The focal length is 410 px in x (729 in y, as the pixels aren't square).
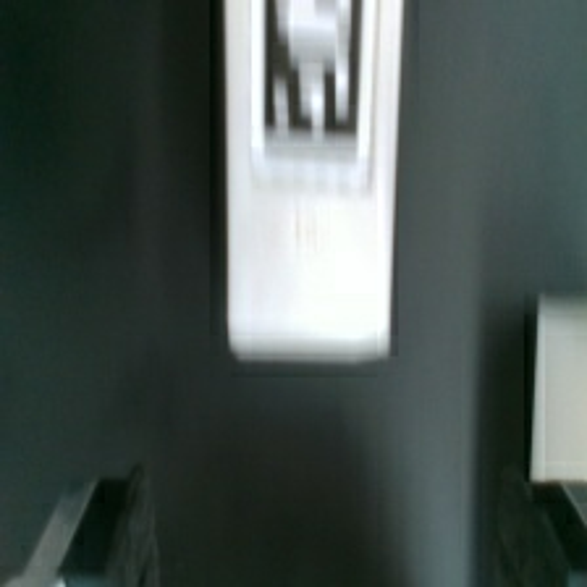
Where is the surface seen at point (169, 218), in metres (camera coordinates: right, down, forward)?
(-0.037, -0.011, 0.119)

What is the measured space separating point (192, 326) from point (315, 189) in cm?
5.3

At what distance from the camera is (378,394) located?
129 mm

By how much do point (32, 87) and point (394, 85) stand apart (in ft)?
0.318

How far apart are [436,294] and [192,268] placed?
0.074 metres

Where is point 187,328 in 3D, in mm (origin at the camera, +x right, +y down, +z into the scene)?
(-33, 7, 122)

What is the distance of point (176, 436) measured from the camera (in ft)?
0.409

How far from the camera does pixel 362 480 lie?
0.130 metres

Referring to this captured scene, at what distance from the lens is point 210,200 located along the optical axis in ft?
0.393

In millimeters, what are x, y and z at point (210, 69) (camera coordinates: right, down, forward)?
(-24, -35, 117)

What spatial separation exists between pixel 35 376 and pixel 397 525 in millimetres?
112

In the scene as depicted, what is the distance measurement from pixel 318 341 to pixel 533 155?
81 mm

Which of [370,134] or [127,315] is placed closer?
[370,134]

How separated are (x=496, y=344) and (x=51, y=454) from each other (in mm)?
136

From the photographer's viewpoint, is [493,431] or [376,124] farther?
[493,431]

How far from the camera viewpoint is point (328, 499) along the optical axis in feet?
0.426

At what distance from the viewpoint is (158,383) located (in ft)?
0.404

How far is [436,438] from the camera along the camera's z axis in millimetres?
131

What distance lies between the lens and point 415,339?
12.8 cm

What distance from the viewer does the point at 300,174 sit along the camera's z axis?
0.087 m

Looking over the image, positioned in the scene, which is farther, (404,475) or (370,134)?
(404,475)
